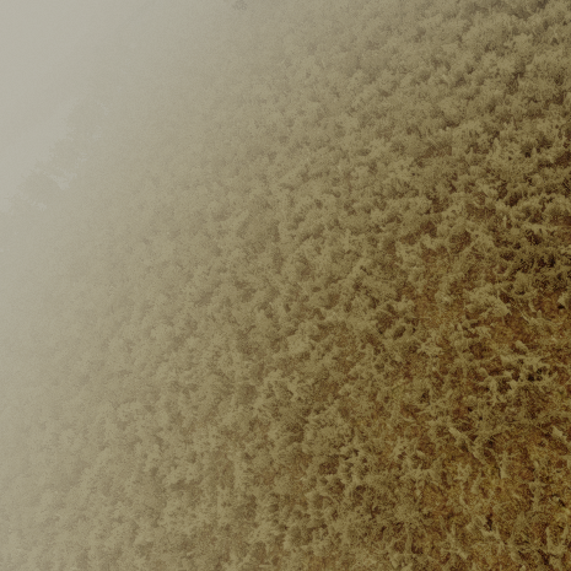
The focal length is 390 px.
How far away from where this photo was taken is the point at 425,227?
27.4 feet

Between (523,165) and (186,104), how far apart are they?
15.6 meters

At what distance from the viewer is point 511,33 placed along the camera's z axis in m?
8.31

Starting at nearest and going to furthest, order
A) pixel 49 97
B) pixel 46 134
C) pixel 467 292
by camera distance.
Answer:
pixel 467 292 → pixel 46 134 → pixel 49 97

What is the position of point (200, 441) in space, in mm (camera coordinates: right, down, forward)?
(-1849, 3335, 8835)

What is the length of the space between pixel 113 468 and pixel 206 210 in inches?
297

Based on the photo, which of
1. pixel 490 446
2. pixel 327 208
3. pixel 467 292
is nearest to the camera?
pixel 490 446

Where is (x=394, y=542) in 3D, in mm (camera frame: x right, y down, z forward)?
(1631, 3820, 6357)

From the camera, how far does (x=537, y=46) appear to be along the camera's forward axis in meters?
8.11

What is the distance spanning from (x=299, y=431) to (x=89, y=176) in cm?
1994

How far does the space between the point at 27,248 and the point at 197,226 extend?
1406 cm

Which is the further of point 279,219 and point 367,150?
point 279,219

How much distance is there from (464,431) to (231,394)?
4700 mm

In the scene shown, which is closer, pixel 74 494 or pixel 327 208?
pixel 327 208

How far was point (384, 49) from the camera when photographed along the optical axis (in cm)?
1139

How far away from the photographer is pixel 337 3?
1427cm

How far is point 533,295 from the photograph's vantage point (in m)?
6.55

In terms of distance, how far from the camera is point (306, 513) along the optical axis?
731cm

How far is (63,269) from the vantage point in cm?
1729

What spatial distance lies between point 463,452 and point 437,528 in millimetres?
1125

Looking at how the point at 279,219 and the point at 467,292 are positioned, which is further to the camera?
the point at 279,219

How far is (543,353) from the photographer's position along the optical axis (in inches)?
247

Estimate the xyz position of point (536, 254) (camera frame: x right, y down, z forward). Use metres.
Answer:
(4.11, -0.53, 6.54)
